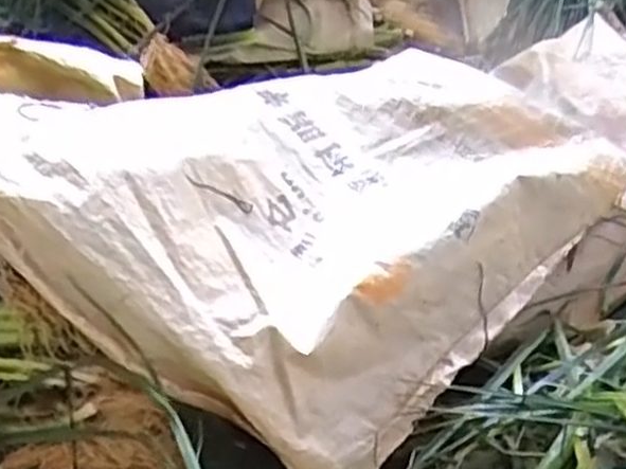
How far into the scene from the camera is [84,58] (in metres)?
0.99

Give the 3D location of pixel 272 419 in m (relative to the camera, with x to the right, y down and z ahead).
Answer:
(-0.035, 0.167, 0.721)

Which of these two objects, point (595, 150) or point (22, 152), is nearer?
point (22, 152)

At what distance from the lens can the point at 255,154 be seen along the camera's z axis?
84.7cm

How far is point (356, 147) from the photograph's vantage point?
961 millimetres

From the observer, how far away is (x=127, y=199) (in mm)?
705

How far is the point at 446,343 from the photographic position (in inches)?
32.77

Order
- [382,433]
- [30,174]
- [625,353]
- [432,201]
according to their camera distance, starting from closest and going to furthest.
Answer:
1. [30,174]
2. [382,433]
3. [625,353]
4. [432,201]

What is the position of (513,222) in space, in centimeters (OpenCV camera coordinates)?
(25.5, -1.5, 99.0)

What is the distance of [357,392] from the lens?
0.77 meters

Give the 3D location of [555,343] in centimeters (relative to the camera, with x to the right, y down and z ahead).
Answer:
(27.4, 12.3, 86.8)

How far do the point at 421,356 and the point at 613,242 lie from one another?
1.126 ft

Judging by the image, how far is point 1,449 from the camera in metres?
0.71

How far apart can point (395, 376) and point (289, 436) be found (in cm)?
13.0

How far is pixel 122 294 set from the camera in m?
0.68

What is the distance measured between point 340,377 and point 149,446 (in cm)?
18.2

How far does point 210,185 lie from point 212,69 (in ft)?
2.00

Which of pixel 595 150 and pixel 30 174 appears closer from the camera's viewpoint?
pixel 30 174

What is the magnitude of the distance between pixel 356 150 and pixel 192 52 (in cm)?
49.3

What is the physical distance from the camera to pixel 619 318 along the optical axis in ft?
2.98

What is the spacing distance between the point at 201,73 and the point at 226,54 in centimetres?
5.3

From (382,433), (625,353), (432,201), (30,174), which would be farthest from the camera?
(432,201)

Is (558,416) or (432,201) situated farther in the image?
(432,201)
